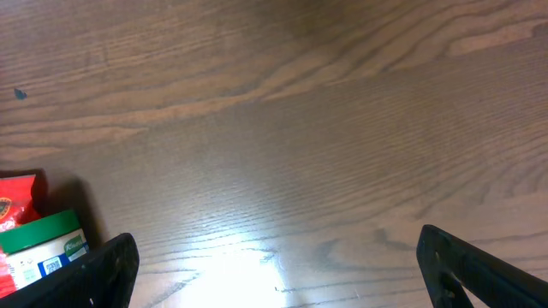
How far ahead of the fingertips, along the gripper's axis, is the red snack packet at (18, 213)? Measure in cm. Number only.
18
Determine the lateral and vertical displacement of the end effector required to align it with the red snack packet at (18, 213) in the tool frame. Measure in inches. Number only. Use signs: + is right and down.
(-11, 5)
